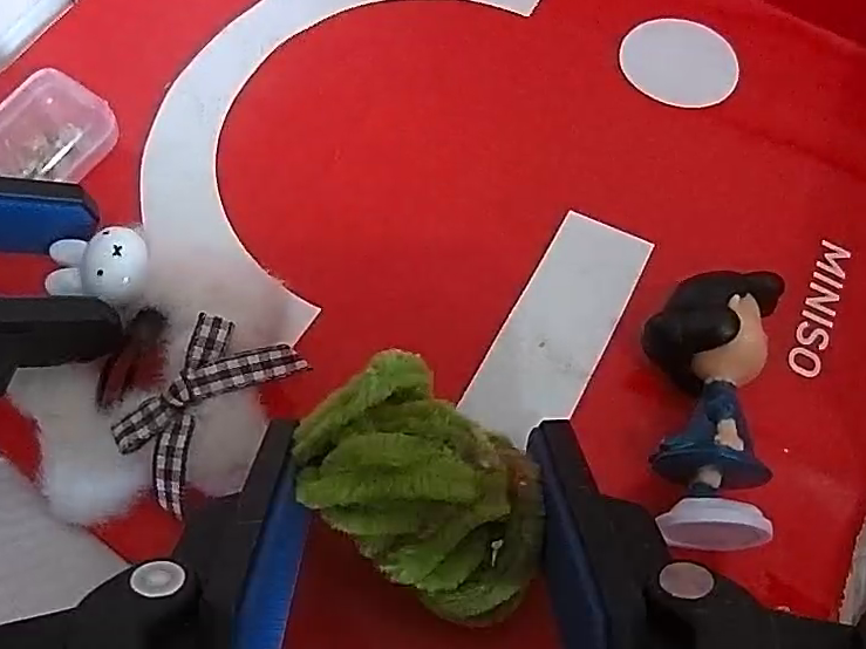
**How should the small dark-haired figurine near <707, 342> be displaced, using the camera's left/right, up/down and forward/back directions, so that it sits where the green fuzzy plush ball near <427, 491> is? [metres] Count right and down and forward as positive.**
[-0.049, +0.017, -0.024]

**Is the green fuzzy plush ball narrow enough to fit in a gripper that opens to 0.04 meters? Reply YES or NO.**
YES.

